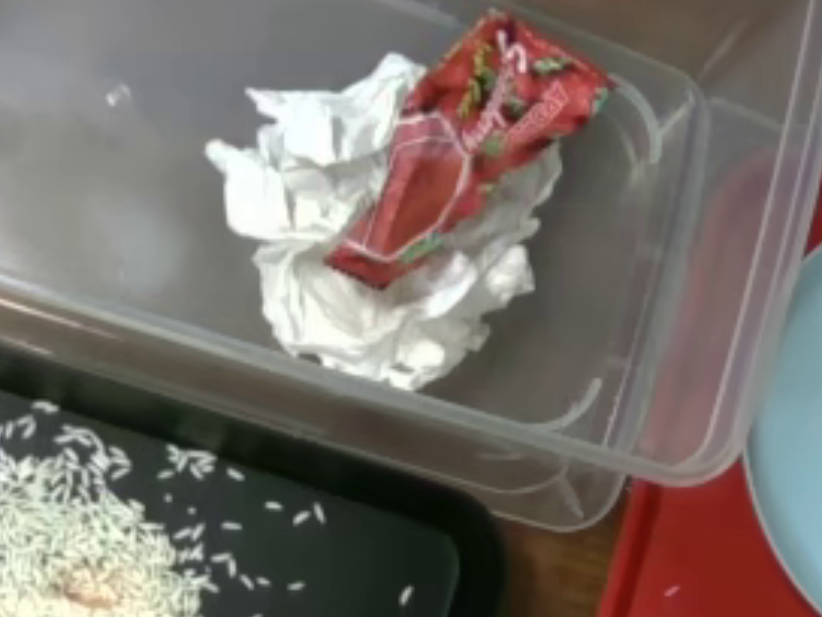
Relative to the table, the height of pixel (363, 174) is 0.040 meters.
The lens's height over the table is 0.350 meters.
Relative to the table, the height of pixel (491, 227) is 0.036 meters.
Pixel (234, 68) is 0.000 meters above the table.
